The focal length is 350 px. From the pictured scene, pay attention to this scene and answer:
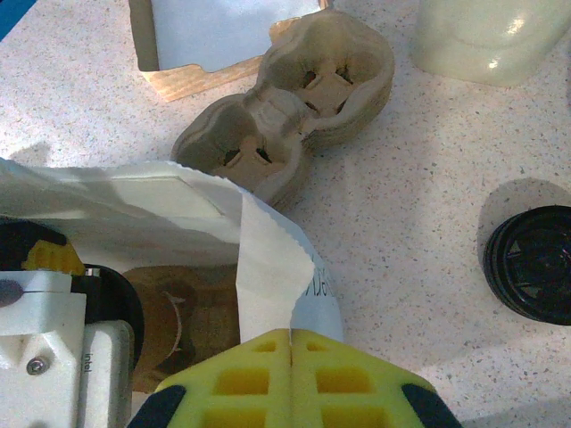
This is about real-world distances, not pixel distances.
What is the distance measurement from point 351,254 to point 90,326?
0.255m

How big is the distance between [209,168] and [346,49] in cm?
16.8

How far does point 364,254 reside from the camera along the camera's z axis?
13.03 inches

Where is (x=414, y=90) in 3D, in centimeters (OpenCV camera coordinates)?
(13.3, -13.3, 36.3)

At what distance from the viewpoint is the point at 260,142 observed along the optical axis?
32.5 centimetres

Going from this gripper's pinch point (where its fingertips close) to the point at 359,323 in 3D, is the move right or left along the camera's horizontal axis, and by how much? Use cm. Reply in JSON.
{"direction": "right", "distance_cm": 6.4}

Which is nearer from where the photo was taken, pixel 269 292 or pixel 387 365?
pixel 387 365

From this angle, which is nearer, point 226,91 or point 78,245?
point 78,245

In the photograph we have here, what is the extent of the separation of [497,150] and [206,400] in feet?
1.183

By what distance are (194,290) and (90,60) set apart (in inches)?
14.23

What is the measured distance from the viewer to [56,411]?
0.333 ft

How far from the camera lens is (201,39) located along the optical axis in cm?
42.4

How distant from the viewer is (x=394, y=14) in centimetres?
39.1

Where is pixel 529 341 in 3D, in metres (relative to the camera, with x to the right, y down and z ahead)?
(0.202, 0.104, 0.287)

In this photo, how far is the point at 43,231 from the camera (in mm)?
170

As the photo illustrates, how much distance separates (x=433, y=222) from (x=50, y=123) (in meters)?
0.476

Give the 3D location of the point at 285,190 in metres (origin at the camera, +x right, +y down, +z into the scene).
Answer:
(-0.001, -0.022, 0.284)

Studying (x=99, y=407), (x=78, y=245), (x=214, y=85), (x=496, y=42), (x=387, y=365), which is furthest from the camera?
(x=214, y=85)

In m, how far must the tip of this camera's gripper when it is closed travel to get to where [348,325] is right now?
0.239

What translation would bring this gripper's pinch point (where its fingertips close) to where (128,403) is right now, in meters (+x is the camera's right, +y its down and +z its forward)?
(-0.059, 0.033, 0.032)

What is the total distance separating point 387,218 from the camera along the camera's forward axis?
1.100 feet

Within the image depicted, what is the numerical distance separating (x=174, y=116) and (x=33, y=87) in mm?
224

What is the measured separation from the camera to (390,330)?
31.0cm

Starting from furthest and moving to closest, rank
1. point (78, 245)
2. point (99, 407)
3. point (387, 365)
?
1. point (78, 245)
2. point (99, 407)
3. point (387, 365)

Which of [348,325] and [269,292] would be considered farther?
[348,325]

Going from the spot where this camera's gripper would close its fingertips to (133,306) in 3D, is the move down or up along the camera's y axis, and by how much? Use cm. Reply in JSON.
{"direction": "down", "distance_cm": 2.0}

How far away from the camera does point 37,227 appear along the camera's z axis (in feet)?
0.543
